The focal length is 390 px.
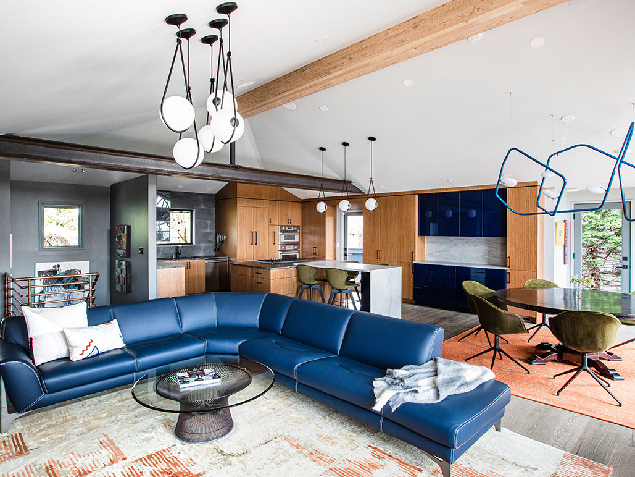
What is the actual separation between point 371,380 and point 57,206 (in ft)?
23.0

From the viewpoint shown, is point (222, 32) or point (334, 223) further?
point (334, 223)

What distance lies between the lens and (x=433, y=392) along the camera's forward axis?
252 cm

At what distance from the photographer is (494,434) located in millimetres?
2763

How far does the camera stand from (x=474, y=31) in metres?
2.78

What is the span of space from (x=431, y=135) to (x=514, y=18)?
2.91m

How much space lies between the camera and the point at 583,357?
12.4ft

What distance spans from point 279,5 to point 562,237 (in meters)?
7.09

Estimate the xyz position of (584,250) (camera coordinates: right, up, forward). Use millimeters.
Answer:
(5489, -249, 8071)

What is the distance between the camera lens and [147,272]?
6514 millimetres

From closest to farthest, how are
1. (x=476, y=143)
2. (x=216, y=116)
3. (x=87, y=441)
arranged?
(x=216, y=116) → (x=87, y=441) → (x=476, y=143)

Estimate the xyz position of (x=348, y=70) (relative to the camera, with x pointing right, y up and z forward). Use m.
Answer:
(0.28, 1.47, 3.44)

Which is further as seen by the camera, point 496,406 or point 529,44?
point 529,44

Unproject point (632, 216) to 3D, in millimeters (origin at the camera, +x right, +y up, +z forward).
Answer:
(5656, 392, 7049)

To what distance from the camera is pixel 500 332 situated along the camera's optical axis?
13.3 ft

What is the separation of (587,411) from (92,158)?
232 inches

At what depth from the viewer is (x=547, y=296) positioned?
14.2 ft

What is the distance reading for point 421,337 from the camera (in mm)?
3091

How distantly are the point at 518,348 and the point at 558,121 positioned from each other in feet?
8.94

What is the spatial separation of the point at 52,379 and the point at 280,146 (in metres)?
5.21

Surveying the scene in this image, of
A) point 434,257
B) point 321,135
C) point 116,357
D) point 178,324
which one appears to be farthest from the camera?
point 434,257

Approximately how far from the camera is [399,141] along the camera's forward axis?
19.6ft

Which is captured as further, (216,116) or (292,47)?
(292,47)
